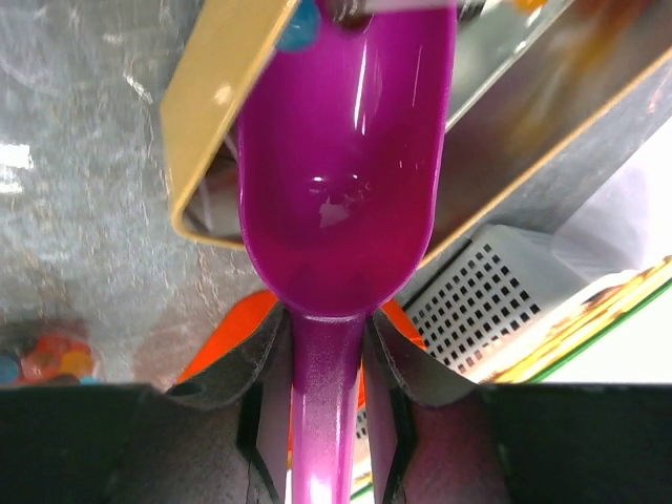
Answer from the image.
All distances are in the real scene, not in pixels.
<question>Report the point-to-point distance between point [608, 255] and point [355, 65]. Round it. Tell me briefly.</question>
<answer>Roughly 0.48 m in a straight line.</answer>
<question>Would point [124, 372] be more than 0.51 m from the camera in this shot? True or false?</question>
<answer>False.</answer>
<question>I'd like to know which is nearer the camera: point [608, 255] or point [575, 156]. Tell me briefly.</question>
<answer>Point [575, 156], it seems.</answer>
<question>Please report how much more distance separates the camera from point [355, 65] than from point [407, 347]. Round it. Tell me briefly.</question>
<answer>Just about 0.03 m.</answer>
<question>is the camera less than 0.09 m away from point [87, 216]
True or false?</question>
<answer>False.</answer>
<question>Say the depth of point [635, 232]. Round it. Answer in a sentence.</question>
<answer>I'd estimate 0.46 m.</answer>
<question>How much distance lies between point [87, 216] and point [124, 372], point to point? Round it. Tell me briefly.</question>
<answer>Straight line: 0.14 m.</answer>
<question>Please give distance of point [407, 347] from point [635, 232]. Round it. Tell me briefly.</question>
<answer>Around 0.49 m, point to point.</answer>
